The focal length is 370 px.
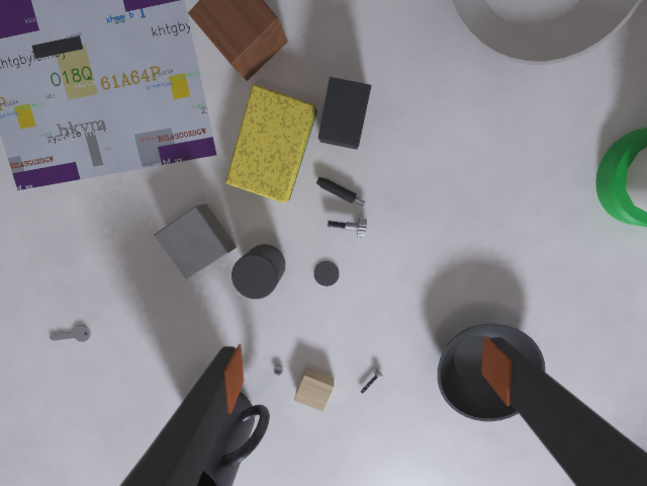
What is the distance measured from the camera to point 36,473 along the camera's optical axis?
16.98 inches

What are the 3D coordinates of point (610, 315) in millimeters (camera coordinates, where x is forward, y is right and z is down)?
(364, 285, 72)

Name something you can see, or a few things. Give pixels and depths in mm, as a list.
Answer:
- coin (327, 273): 368 mm
- block (344, 112): 303 mm
- sponge (271, 144): 325 mm
- bolt (351, 226): 347 mm
- cylinder (259, 271): 323 mm
- plug (339, 190): 345 mm

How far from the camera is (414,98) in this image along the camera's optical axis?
33.7cm

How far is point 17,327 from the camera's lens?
398 millimetres

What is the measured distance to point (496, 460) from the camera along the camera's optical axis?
39.8 cm

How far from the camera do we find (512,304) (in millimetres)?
367

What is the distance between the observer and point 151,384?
40.3cm

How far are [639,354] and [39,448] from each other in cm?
66.3

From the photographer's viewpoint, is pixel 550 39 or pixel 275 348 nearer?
pixel 550 39

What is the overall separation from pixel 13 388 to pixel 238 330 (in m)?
0.27

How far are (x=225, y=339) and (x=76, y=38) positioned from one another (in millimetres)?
323

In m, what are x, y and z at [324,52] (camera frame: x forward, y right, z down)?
(0.333, 0.000, -0.174)

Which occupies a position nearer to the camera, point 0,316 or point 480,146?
point 480,146

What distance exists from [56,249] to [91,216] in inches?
2.16

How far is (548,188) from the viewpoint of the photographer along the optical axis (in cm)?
34.5

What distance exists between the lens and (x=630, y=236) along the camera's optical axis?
1.145 feet
